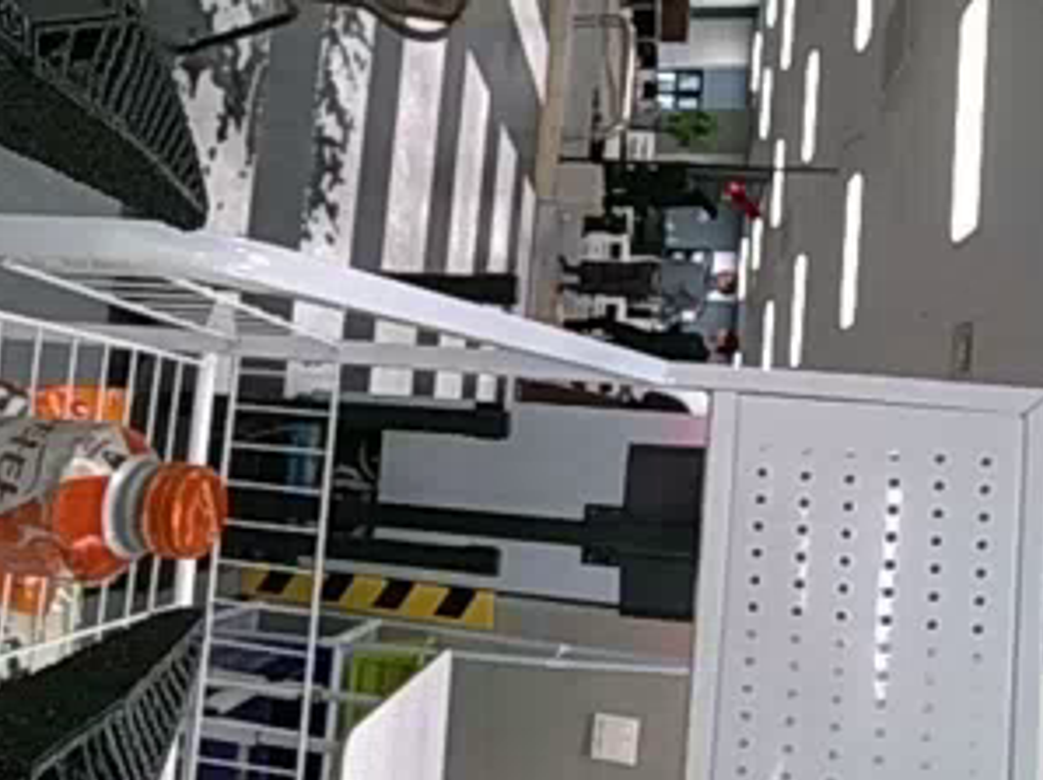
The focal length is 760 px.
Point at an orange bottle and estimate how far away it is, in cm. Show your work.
Location: (36, 498)
Endpoints: (47, 580), (55, 422)
Apparent size = sqrt((55 - 47)^2 + (580 - 422)^2) = 158 px
True size ≈ 6.2 cm
Distance from the camera = focal length * true size / apparent size = 760 * 6.2 / 158 = 29.8 cm
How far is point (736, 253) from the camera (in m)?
8.56
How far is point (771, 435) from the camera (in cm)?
45.3
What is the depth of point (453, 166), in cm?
425.1
